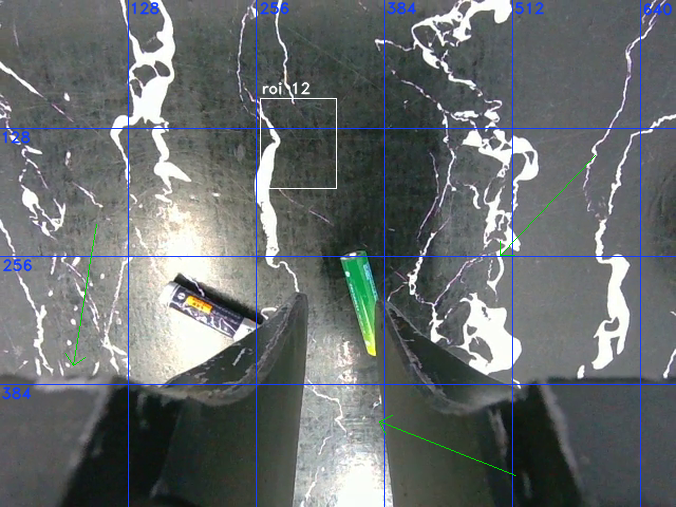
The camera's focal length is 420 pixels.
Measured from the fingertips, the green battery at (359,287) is 1.7 cm away.
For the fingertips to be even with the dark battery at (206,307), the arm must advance 1.0 cm.
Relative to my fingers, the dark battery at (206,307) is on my left.
